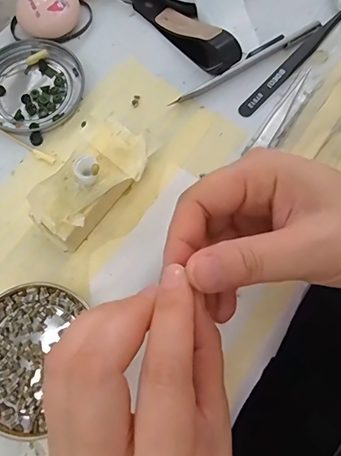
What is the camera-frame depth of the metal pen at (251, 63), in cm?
30.6
